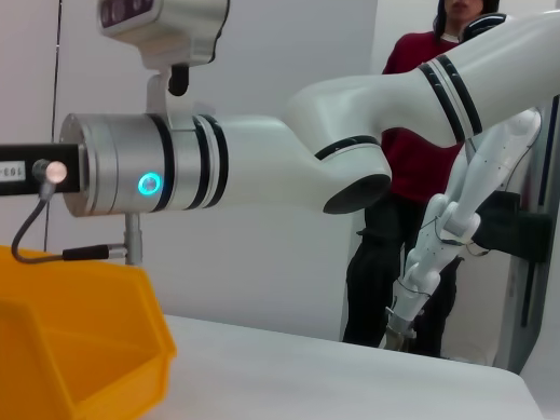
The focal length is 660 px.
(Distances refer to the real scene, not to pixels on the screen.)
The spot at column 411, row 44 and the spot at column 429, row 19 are 13 cm apart.
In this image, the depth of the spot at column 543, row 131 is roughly 196 cm.
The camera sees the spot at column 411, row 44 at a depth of 221 cm.
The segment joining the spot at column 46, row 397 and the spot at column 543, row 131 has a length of 185 cm.
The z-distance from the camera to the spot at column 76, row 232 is 85 cm.
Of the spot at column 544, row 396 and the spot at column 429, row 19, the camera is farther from the spot at column 429, row 19.
